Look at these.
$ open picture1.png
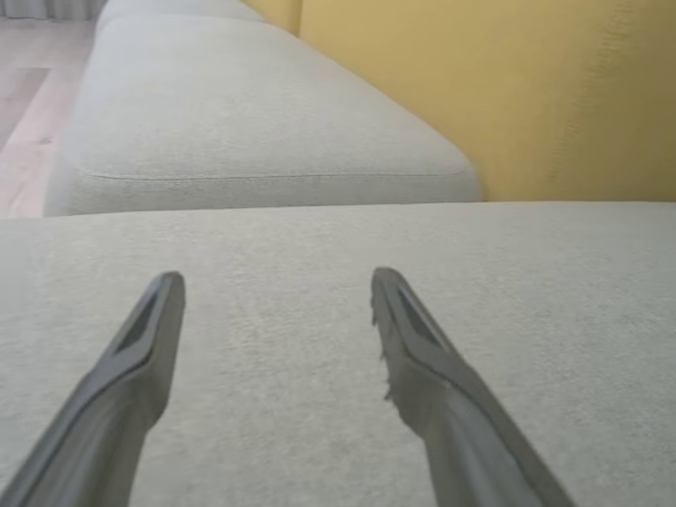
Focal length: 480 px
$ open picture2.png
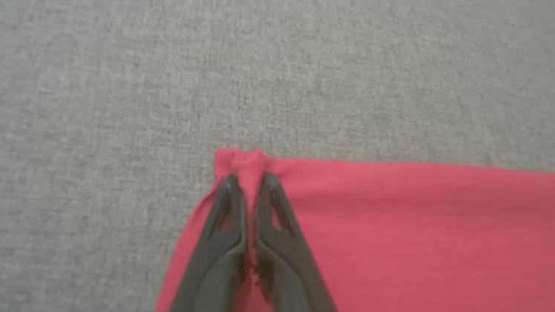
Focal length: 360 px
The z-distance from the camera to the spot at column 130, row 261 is 89 mm.
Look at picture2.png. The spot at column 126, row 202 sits 94 mm from the camera.
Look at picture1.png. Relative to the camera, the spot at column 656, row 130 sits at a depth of 640 mm.
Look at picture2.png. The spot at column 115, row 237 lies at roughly 90 mm from the camera.
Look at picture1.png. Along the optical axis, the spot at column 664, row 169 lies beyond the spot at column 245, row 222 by 318 mm.
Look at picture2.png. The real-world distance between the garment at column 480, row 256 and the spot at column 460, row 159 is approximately 35 mm.
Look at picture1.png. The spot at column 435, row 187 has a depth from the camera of 635 mm.
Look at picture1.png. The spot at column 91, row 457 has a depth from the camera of 60 mm.
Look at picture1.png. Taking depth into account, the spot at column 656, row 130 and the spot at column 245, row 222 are 561 mm apart.
